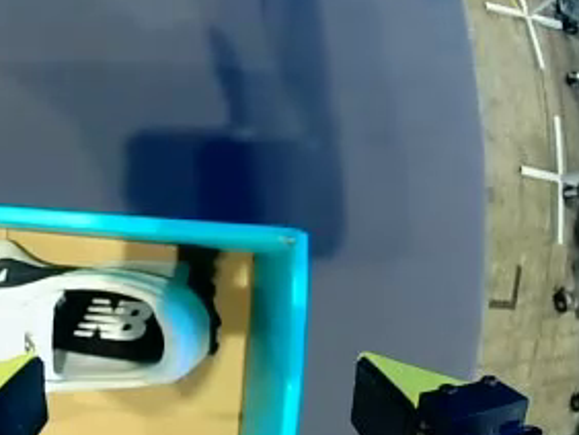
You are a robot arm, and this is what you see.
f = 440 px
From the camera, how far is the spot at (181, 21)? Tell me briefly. Maybe 362 mm.
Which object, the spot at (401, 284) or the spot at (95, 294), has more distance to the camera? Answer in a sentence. That's the spot at (401, 284).
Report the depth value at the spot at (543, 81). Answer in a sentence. The camera is 1431 mm from the spot at (543, 81).
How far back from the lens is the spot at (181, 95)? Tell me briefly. 357 mm.
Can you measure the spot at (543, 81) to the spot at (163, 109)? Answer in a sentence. They're about 1610 mm apart.
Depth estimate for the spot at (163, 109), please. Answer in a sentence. It's roughly 353 mm from the lens.
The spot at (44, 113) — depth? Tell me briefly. About 329 mm.
